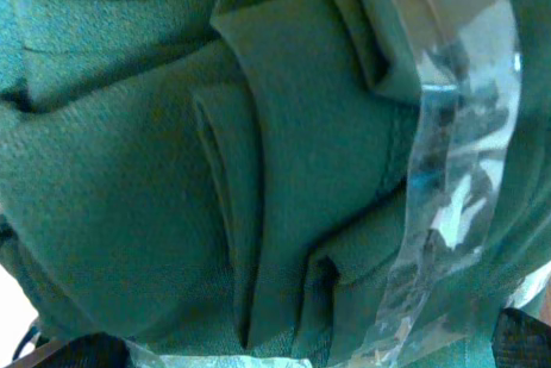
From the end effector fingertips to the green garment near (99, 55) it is 7 cm.
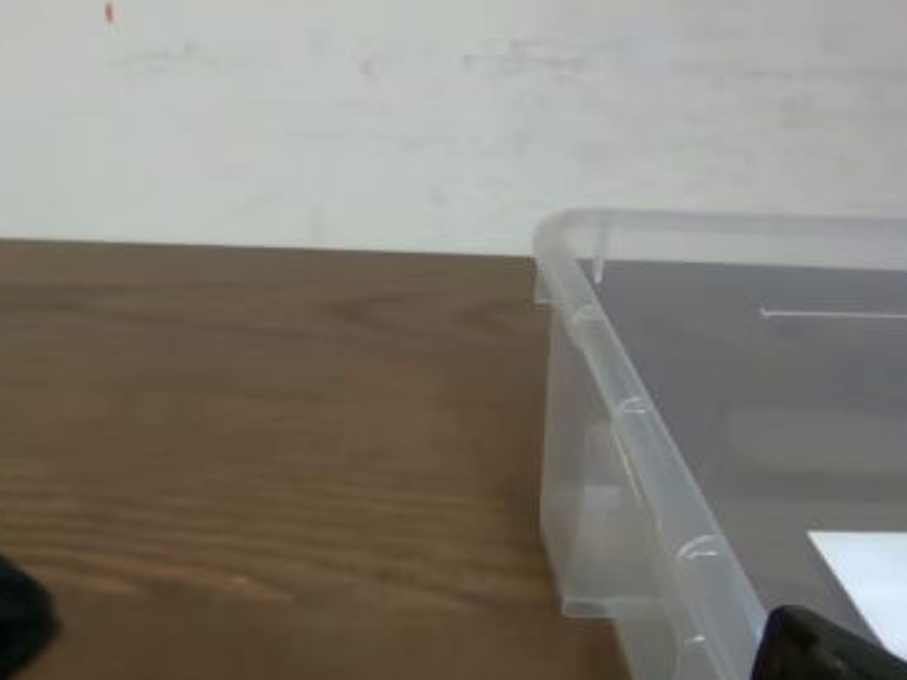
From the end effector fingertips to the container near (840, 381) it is 35 cm.
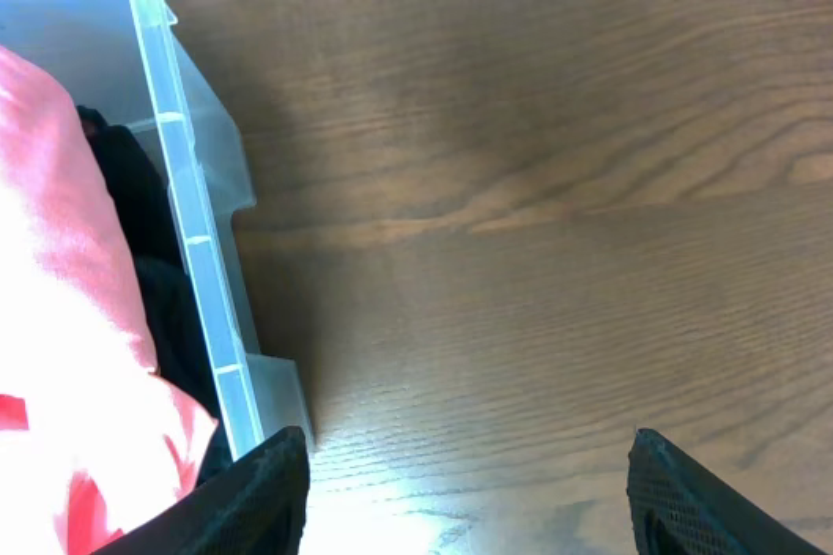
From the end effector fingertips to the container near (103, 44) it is 29 cm.
